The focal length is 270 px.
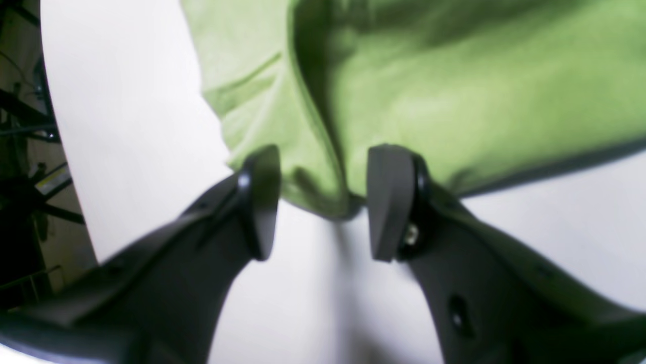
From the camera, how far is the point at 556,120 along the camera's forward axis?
0.310 ft

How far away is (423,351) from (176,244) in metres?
0.12

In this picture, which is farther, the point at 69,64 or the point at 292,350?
the point at 69,64

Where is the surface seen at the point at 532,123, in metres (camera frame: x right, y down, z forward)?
(0.073, -0.022, 0.098)

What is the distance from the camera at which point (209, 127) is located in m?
0.18

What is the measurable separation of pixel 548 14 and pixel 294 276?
166mm

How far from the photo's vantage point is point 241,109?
165mm

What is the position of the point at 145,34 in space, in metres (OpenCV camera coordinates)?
(-0.138, -0.113, 0.205)

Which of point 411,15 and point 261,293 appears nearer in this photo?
point 411,15

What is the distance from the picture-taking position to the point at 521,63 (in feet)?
0.33

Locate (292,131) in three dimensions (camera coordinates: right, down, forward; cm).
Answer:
(-1.6, -2.4, 12.5)

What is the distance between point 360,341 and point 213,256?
107 millimetres

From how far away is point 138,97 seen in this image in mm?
218

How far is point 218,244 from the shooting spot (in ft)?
0.26

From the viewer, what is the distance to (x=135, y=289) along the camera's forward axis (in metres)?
0.05

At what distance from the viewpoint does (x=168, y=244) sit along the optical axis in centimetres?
6.3

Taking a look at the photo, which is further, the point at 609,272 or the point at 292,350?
the point at 292,350

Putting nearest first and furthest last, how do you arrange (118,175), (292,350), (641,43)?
1. (641,43)
2. (292,350)
3. (118,175)

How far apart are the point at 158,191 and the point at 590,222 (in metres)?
0.26

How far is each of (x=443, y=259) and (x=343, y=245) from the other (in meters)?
0.07

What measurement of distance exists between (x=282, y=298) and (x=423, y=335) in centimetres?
8.4

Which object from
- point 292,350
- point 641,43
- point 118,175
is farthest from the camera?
point 118,175

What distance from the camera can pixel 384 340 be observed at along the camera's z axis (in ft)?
0.46
